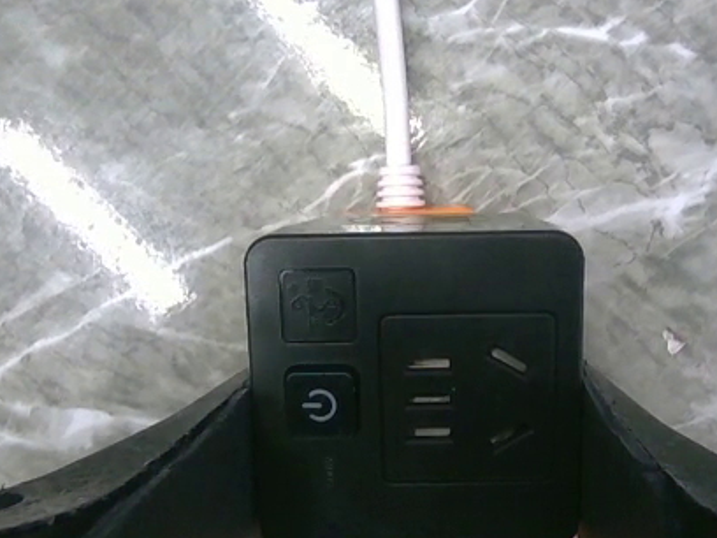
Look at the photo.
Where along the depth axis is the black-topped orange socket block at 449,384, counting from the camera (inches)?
4.7 in

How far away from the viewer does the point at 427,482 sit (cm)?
12.3 cm

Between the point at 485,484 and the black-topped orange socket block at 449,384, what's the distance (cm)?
2.0 cm

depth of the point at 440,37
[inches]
8.0 in

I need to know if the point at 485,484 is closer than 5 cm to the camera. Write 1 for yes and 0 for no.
0

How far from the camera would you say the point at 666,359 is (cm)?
20.7 cm

